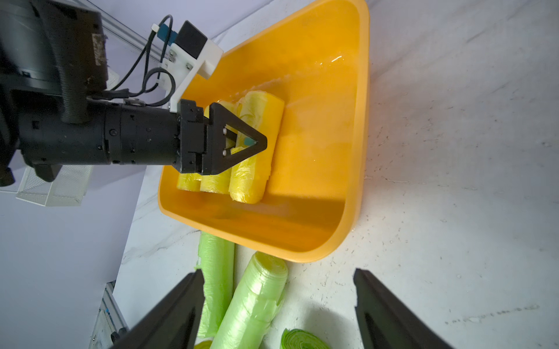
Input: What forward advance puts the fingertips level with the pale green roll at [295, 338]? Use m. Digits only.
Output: 0.042
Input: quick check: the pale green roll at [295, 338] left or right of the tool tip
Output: right
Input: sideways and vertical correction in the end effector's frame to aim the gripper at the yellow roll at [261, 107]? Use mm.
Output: left 23 and up 41
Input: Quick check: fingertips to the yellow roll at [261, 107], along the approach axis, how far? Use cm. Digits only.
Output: 21.0
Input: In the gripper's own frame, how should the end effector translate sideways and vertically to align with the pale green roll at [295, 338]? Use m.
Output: right 0.019 and down 0.137
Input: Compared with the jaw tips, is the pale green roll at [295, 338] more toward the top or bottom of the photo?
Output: bottom
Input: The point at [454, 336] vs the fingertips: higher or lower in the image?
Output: lower
